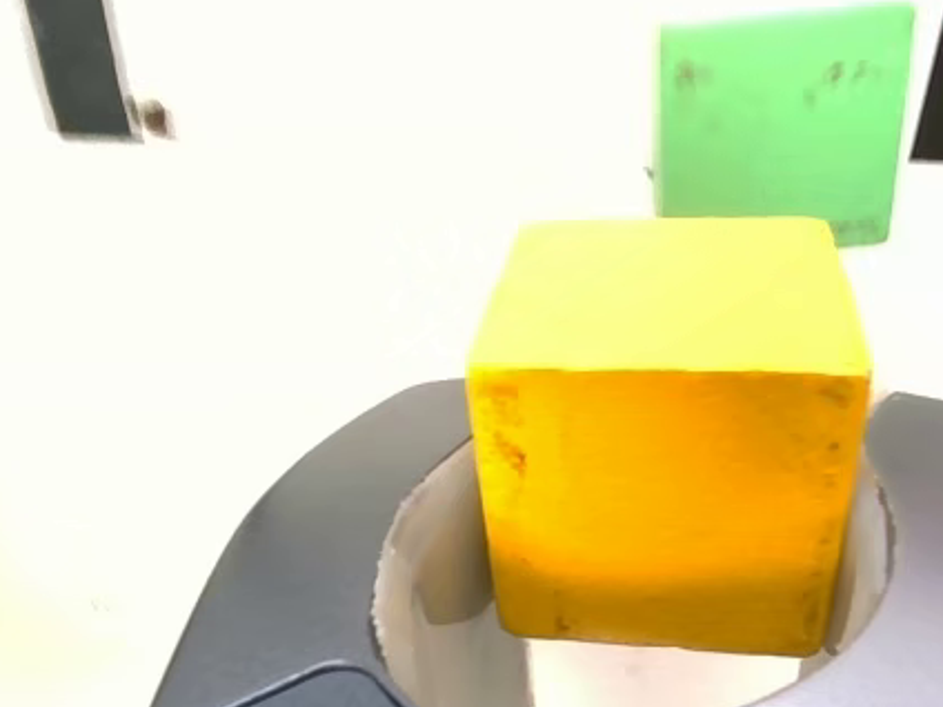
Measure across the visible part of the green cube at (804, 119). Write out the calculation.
Real span ≈ 4.1 cm
Endpoints: (655, 107), (903, 127)
Span in pixels = √((903 - 655)² + (127 - 107)²) = 249 px
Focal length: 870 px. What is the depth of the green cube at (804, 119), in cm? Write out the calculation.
Depth = focal length × real span / span in pixels = 870 × 4.1 / 249 = 14.3 cm
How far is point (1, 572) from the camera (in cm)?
26.4
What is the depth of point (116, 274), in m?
0.212
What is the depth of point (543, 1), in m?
0.174
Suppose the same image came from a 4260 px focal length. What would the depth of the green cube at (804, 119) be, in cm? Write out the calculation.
Depth = focal length × real span / span in pixels = 4260 × 4.1 / 249 = 70.1 cm
